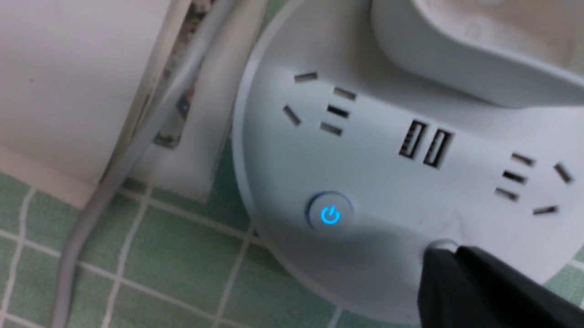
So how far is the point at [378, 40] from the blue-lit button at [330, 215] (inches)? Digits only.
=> 2.4
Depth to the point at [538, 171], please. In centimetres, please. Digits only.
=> 13.9
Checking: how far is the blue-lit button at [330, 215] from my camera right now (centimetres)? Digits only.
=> 14.3
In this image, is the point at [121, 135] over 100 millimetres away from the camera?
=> Yes.
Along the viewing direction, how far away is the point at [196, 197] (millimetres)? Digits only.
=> 173
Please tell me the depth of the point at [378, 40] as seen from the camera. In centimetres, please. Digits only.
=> 13.3
